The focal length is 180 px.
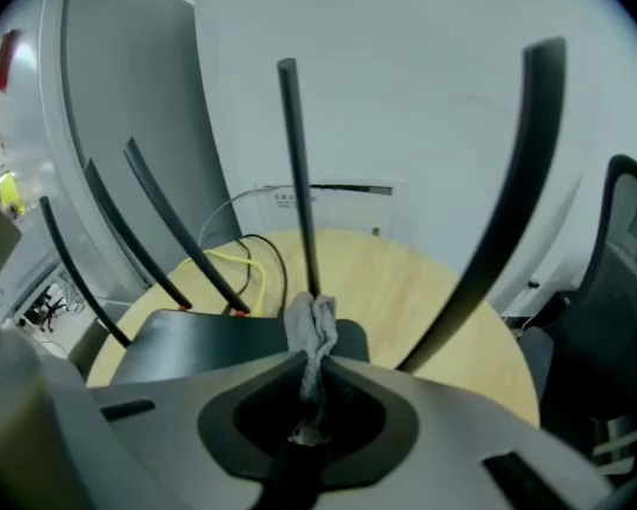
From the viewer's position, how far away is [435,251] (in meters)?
0.40

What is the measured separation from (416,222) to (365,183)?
14.3 cm

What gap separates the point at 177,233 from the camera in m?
0.12

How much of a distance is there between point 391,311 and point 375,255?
11.8 cm

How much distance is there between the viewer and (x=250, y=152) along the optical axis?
362 millimetres

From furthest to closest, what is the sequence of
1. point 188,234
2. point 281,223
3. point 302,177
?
point 281,223, point 188,234, point 302,177

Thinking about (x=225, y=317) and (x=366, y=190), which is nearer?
(x=225, y=317)

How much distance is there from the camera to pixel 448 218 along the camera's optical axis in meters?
0.34

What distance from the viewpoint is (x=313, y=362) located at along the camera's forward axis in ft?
0.33

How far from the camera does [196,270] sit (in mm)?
297

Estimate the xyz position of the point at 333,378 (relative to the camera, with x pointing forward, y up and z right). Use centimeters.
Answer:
(8.7, -6.9, 0.9)

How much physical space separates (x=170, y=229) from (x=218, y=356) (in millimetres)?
116

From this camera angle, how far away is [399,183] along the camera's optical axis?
1.084 feet

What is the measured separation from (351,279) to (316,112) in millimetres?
313

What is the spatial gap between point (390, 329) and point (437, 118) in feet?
1.18

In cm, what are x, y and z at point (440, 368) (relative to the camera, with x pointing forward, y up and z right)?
(14.5, -11.7, 12.9)

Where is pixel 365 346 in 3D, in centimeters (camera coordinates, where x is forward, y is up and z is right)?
(13.3, -7.5, 3.9)

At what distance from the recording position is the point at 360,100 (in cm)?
25.8

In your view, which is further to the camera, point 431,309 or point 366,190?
point 366,190

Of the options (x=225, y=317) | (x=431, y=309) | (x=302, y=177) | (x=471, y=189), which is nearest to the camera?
(x=302, y=177)

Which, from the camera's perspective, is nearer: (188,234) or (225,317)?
(188,234)

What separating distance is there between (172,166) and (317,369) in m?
0.56

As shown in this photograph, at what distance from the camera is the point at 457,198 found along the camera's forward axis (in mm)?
312
